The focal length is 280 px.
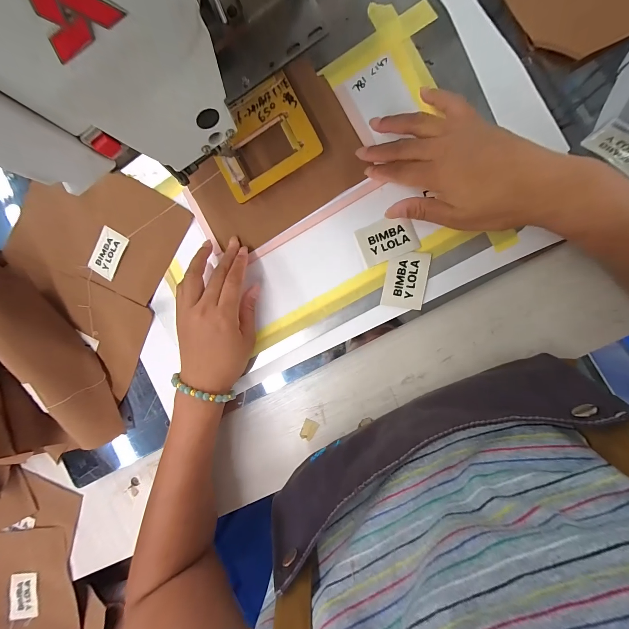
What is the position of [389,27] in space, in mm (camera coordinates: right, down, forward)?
(78, -296, 289)

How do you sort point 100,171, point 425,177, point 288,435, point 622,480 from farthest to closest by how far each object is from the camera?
point 288,435
point 425,177
point 100,171
point 622,480

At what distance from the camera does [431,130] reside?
242mm

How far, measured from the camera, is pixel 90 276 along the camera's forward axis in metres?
0.359

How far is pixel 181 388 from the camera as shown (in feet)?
0.938

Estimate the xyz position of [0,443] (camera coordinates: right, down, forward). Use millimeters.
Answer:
(-356, 146, 317)

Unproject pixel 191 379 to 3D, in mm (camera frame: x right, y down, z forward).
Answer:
(-127, 67, 289)

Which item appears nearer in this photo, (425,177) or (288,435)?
(425,177)

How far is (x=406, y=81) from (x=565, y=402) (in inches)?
12.62

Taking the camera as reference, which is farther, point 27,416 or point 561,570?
point 27,416

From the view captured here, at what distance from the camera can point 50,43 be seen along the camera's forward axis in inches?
4.95

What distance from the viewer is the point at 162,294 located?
0.343m

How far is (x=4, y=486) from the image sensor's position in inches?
15.78

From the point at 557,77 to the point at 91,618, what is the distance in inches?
35.12

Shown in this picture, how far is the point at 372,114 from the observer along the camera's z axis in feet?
0.966

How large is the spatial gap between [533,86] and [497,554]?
1.252 feet

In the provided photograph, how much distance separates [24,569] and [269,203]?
63.2 centimetres

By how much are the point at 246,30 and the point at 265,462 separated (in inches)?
19.03

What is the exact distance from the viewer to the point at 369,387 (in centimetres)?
32.8

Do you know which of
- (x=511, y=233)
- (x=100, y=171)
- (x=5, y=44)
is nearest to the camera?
(x=5, y=44)

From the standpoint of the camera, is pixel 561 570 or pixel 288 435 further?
pixel 288 435

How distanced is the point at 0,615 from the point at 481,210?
2.771 ft

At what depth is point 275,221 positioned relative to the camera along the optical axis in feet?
1.044
